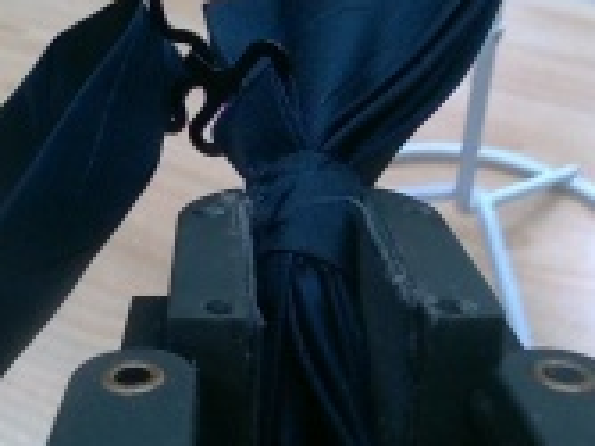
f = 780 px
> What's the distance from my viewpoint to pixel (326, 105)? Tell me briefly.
Depth: 12.4 cm.
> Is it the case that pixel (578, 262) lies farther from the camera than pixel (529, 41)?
nope
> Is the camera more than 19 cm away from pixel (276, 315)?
nope
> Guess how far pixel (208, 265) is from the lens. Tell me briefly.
Around 8.4 cm.
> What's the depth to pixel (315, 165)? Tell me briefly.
Its depth is about 11.6 cm.
